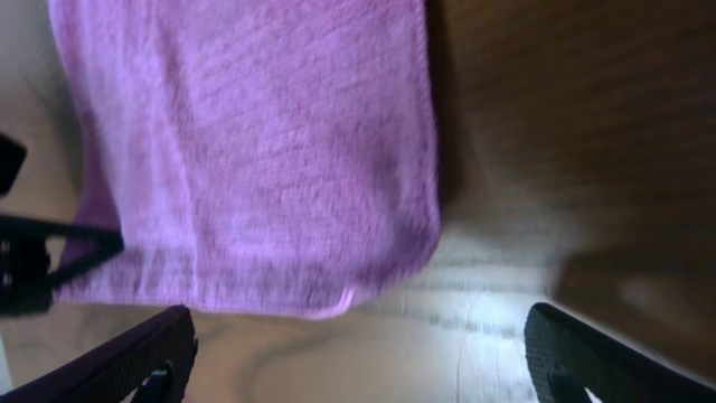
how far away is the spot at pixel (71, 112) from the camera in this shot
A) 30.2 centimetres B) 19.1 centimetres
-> A)
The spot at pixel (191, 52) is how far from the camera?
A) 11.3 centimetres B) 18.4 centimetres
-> B)
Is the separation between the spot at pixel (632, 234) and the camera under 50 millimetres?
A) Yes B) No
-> B)
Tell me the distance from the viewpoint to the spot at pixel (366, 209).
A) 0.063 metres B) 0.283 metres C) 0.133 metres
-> C)
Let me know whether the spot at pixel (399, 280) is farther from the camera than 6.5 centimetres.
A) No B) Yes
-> B)
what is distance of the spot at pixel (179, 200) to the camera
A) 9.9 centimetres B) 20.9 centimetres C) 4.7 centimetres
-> B)
